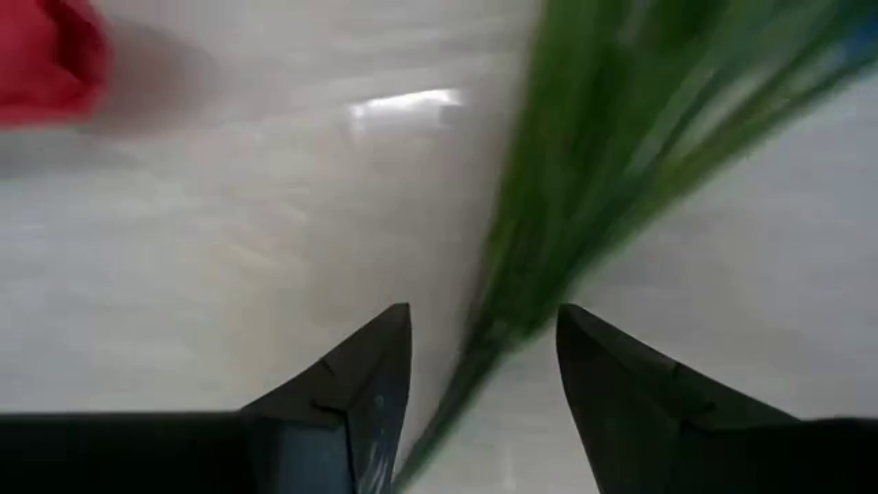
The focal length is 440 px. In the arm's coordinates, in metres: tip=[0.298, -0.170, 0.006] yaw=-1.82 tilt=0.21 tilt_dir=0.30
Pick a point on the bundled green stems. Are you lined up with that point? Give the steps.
Bundled green stems: pixel (550, 261)
Where the gripper would land: (488, 310)
Offset right in the picture ≈ 0.016 m
Offset up in the picture ≈ 0.014 m
Picture right, in the arm's axes = (cos(yaw), sin(yaw)) = (cos(-1.82), sin(-1.82)) = (-0.247, -0.969)
Picture up, in the arm's axes = (-sin(yaw), cos(yaw)) = (0.969, -0.247)
Move = offset right · picture right + offset up · picture up = 0.016 · (-0.247, -0.969) + 0.014 · (0.969, -0.247) = (0.010, -0.019) m
Goal = tip + move = (0.298, -0.170) + (0.010, -0.019) = (0.308, -0.189) m
Length of the move = √(0.010² + (-0.019)²) = 0.021 m
Lined up (within 0.02 m)? 0.021 ≥ 0.02, so no
